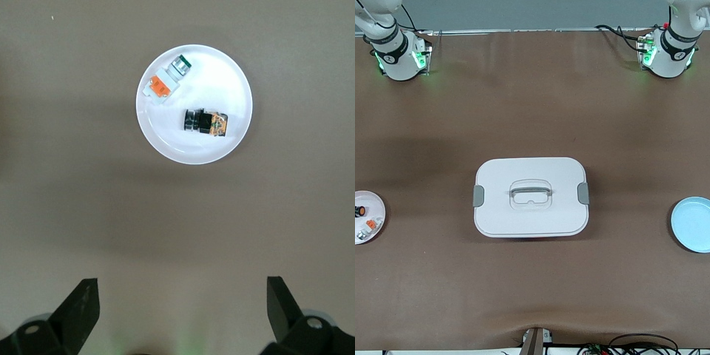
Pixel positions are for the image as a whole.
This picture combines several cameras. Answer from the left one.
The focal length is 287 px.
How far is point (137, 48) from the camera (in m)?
0.445
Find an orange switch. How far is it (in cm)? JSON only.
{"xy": [207, 120], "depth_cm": 44.6}
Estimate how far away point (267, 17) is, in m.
0.418
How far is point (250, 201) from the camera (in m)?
0.507
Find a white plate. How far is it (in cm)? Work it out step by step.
Pixel: (185, 144)
Edges: (194, 44), (194, 164)
Apparent size = 164 - 44 = 120 px
True size ≈ 18.4 cm
Distance = focal length · true size / apparent size = 287 · 18.4 / 120 = 44.0 cm
